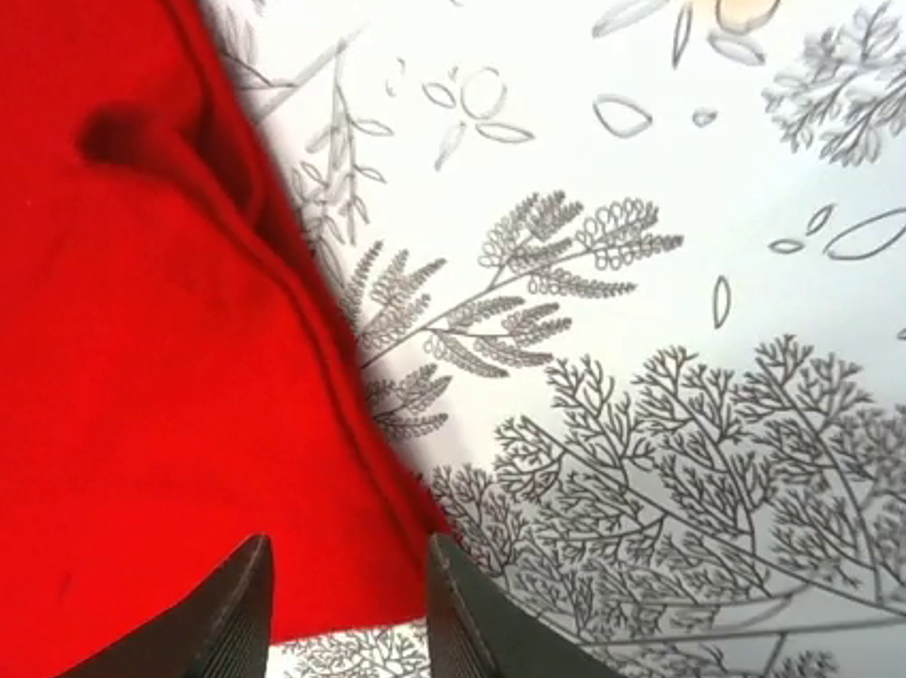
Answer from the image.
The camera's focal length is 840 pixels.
How far forward, along the gripper's axis, is the red cloth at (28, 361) from the tips of the jaws? Give it in centimeters. Leave out the unit.
8.1
Determine whether the red cloth is positioned to the right of the gripper in the frame. Answer yes or no.
No.
